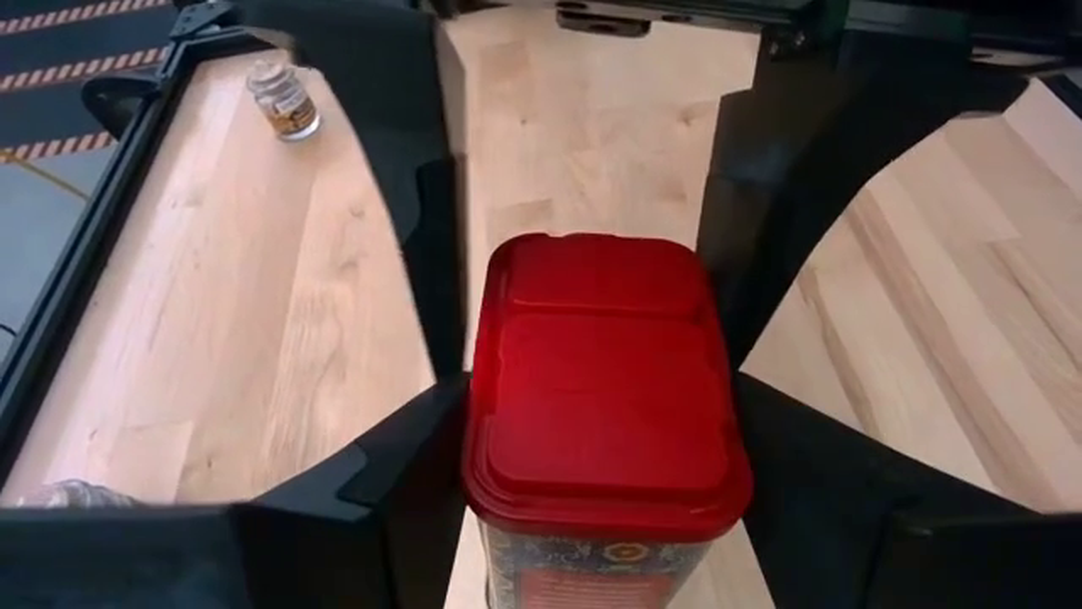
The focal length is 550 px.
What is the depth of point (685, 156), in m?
0.408
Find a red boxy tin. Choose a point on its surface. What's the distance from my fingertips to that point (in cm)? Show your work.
Where the fingertips would meet: at (596, 406), depth ≈ 11.0 cm
Red boxy tin: at (606, 474), depth ≈ 8.3 cm
Forward = object depth - fingertip depth = 8.3 - 11.0 = -2.7 cm
Right of the fingertips ≈ -0.1 cm
Down from the fingertips ≈ 0.6 cm
Total distance = √(forward² + right² + down²) = √((-2.7)² + (-0.1)² + 0.6²) = 2.8 cm
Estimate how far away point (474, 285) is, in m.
0.363
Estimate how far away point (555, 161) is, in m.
0.421
